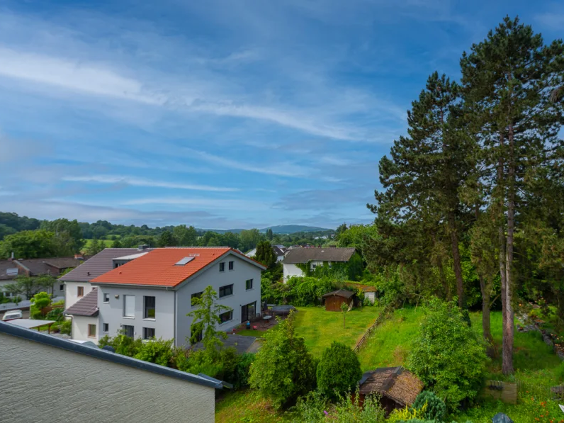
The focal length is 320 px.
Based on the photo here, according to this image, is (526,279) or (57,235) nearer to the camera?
(526,279)

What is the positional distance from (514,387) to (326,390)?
292 inches

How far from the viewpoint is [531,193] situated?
13715 mm

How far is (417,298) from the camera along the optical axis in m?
21.0

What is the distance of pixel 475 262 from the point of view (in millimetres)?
15131

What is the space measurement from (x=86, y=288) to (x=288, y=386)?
2546cm

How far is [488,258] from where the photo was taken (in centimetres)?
1464

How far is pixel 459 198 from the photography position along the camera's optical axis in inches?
605

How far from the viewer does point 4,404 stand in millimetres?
3607

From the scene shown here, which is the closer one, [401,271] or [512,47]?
[512,47]

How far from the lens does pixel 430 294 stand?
63.2ft

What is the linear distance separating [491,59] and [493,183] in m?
5.78

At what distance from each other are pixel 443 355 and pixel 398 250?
837 centimetres

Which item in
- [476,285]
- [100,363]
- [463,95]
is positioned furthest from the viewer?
[476,285]

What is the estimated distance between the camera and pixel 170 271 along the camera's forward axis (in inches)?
915

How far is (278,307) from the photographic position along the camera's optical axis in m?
33.2

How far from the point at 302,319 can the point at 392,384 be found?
1877cm

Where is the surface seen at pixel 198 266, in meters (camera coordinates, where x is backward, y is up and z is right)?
(-23.51, -4.03, -6.14)

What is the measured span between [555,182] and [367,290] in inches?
1057

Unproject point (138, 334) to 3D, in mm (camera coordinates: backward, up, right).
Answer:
(-22057, -8411, -9790)

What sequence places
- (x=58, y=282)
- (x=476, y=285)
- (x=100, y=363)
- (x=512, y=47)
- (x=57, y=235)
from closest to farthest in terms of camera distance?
(x=100, y=363) → (x=512, y=47) → (x=476, y=285) → (x=58, y=282) → (x=57, y=235)

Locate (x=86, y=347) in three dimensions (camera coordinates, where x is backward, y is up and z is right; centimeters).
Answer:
(-446, -188, -268)

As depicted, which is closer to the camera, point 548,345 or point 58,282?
point 548,345
